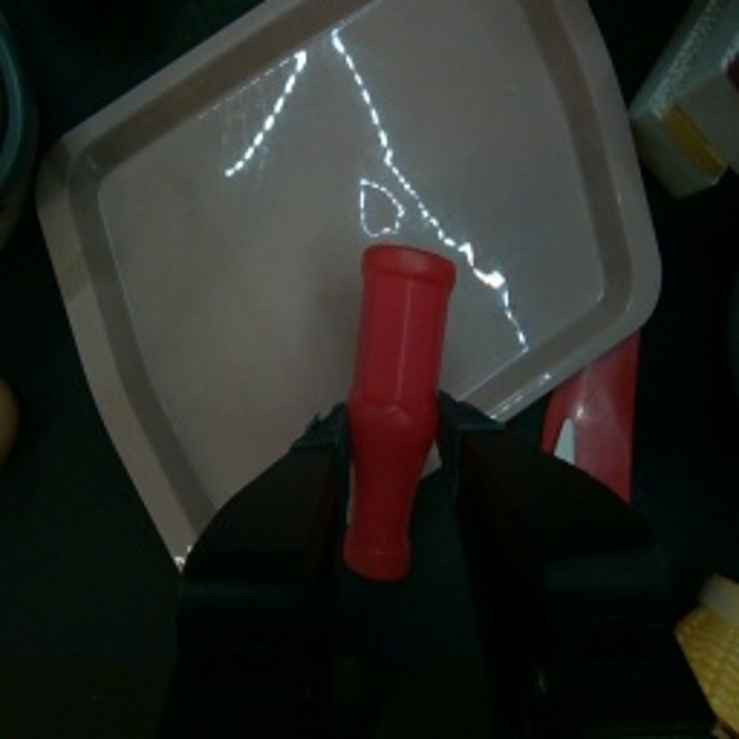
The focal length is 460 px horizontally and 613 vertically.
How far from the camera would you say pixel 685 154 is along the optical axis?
0.168 metres

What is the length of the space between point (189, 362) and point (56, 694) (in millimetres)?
117

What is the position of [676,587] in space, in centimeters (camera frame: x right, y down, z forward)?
(13.2, 7.1, 19.4)

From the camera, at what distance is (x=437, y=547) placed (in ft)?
0.625

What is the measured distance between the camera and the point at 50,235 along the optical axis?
17.2 cm

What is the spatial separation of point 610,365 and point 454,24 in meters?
0.125

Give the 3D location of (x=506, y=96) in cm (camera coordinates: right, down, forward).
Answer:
(5.6, -8.5, 18.8)

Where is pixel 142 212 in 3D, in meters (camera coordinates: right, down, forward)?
(-0.093, -0.047, 0.182)

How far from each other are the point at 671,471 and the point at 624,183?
94 mm

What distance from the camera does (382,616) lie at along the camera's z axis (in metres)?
0.190

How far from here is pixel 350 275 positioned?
186 mm

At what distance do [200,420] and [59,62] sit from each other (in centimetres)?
12.1

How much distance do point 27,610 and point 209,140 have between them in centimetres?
16.3

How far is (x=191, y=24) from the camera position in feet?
0.596

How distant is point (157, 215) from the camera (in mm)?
182

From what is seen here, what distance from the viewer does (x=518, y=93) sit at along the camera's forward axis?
18.8 centimetres

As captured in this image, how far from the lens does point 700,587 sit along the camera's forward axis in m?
0.193

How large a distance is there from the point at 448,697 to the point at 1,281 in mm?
226
